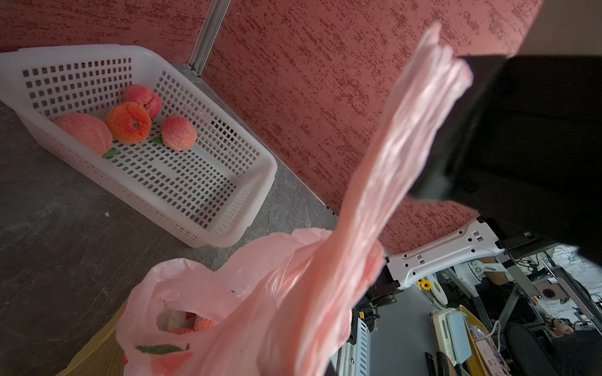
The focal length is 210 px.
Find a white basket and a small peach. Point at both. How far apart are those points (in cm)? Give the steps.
White basket: pixel (199, 190), depth ~ 43.8 cm
Small peach: pixel (178, 133), depth ~ 41.6 cm
Difference across the image ~ 10.8 cm
Depth difference = 43.8 - 41.6 = 2.2 cm
Total distance = sqrt(difference across the image**2 + depth difference**2) = sqrt(10.8**2 + 2.2**2) = 11.0 cm
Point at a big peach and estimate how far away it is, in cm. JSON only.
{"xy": [128, 119], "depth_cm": 35.9}
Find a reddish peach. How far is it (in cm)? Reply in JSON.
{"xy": [139, 94], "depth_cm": 40.1}
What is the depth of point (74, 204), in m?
0.299
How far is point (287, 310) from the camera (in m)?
0.069
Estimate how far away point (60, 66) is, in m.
0.301
